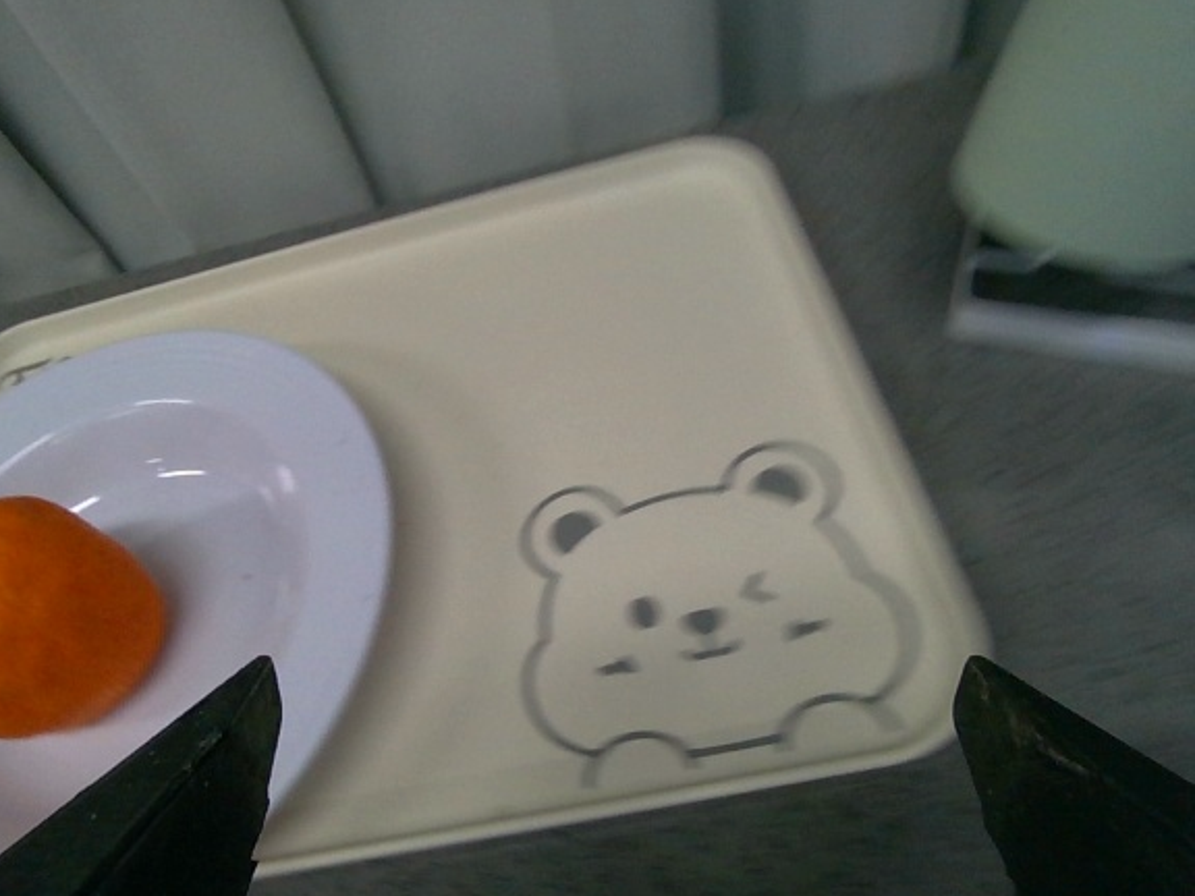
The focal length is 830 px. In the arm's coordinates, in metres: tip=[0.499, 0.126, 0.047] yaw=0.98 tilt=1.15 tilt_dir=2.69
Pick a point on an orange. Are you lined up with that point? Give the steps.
Orange: pixel (17, 621)
Going straight down, the gripper lands at: (720, 888)
Error right in the image ≈ -0.179 m
Error up in the image ≈ 0.063 m
Image right, in the arm's axes = (cos(yaw), sin(yaw)) = (cos(0.98), sin(0.98)) = (0.557, 0.830)
Image up, in the arm's axes = (-sin(yaw), cos(yaw)) = (-0.830, 0.557)
Move = error right · image right + error up · image up = -0.179 · (0.557, 0.830) + 0.063 · (-0.830, 0.557) = (-0.152, -0.113) m
New position = tip + move = (0.499, 0.126) + (-0.152, -0.113) = (0.347, 0.013) m
Length of the move = √((-0.152)² + (-0.113)²) = 0.189 m
Lined up (within 0.02 m)? 0.189 ≥ 0.02, so no
